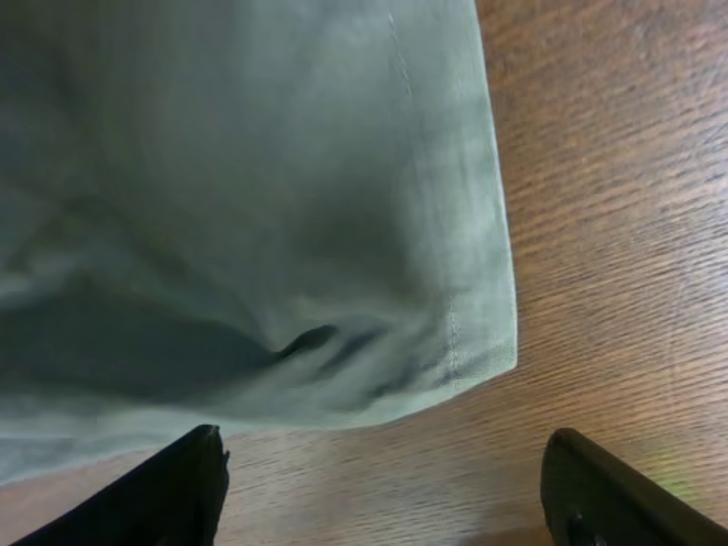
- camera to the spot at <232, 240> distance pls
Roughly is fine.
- approx. 14 cm
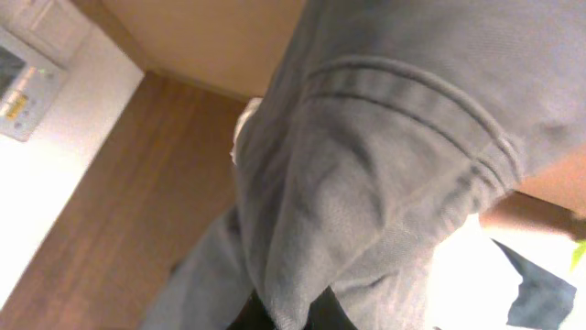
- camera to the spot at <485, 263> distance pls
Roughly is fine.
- approx. 40 cm
